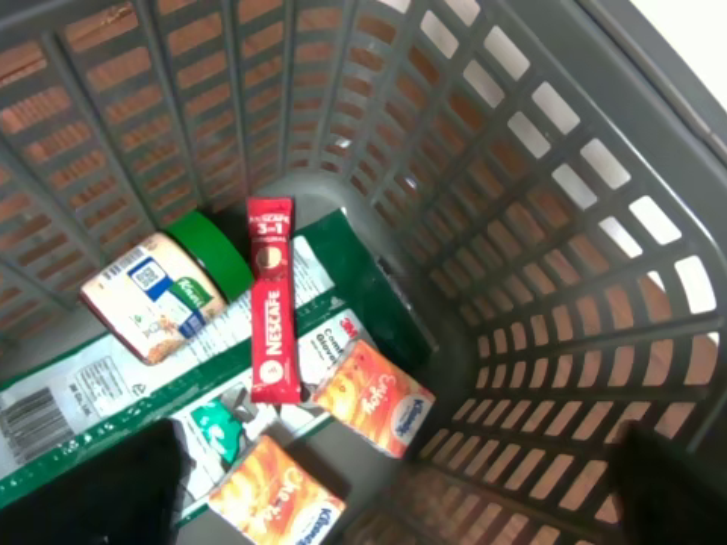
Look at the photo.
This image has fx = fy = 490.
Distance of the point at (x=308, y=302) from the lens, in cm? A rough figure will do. 38 centimeters
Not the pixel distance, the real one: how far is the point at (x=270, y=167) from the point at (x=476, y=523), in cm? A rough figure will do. 27 centimeters
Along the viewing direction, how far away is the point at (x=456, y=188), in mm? 313 millimeters
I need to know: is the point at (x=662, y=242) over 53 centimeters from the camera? no
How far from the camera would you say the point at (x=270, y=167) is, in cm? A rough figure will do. 37 centimeters
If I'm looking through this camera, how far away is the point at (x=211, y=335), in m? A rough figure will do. 0.35 meters
